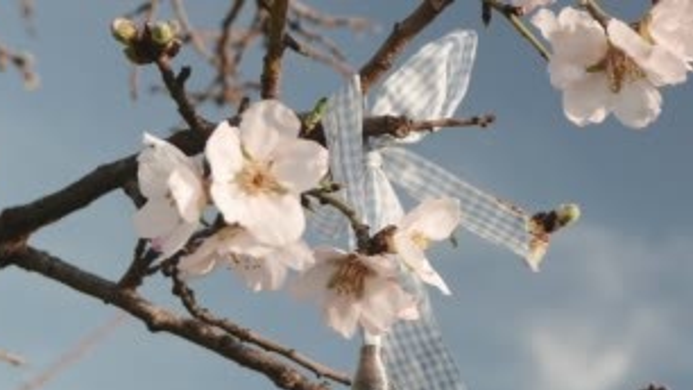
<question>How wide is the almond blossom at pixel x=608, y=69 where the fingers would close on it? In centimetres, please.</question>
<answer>My estimate is 4 cm.</answer>
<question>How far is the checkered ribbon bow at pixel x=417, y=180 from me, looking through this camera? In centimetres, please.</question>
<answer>About 59 cm from the camera.</answer>
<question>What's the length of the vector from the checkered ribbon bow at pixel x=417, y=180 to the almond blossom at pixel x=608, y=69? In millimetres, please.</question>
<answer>The distance is about 58 mm.</answer>
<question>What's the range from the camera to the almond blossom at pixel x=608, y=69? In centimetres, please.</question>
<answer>It's roughly 60 cm from the lens.</answer>
